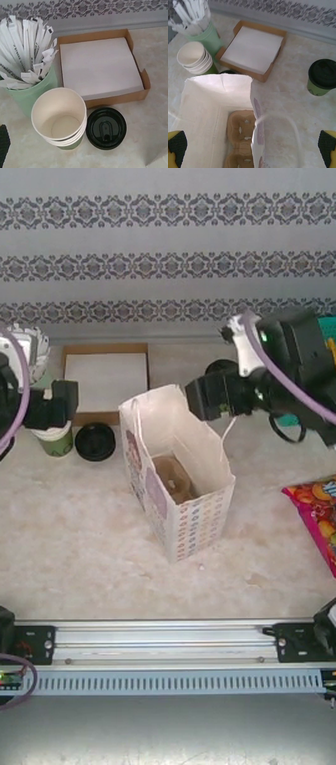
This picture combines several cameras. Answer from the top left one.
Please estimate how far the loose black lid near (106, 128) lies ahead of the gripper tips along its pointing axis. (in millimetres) 253 mm
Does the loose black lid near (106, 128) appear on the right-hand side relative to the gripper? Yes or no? Yes
